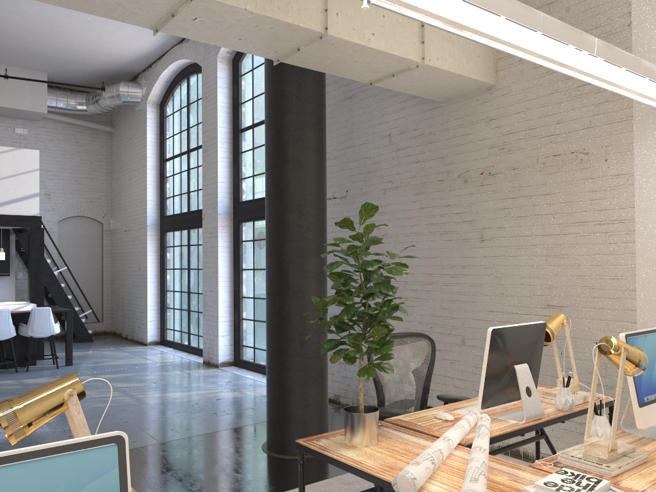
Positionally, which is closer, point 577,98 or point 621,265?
point 621,265

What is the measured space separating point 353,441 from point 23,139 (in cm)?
1177

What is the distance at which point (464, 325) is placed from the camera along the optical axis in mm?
4902

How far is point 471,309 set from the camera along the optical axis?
15.9ft

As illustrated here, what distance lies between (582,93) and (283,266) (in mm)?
2580

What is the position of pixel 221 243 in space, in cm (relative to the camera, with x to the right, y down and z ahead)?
(-162, -18, 865)

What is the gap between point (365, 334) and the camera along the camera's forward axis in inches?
99.2

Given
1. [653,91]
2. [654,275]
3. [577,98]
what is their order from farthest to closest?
[577,98] → [654,275] → [653,91]

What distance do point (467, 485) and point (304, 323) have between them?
9.35ft

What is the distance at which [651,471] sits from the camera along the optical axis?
2169mm

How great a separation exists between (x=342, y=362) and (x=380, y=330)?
154 inches

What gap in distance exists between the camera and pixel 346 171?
20.3 feet

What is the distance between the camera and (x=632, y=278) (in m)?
3.79

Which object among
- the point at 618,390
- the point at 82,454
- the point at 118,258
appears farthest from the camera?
the point at 118,258

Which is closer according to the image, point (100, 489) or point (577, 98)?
point (100, 489)

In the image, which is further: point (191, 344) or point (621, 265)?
point (191, 344)

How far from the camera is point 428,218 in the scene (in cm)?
523

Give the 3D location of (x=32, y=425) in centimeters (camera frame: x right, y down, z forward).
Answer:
(-82, 47, 158)

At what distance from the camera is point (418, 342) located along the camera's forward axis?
12.2ft

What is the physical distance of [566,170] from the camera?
416cm

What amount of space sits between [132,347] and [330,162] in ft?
21.0

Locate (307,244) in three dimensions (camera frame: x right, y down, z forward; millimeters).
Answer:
(-170, -85, 4637)

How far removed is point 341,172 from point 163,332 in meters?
6.34
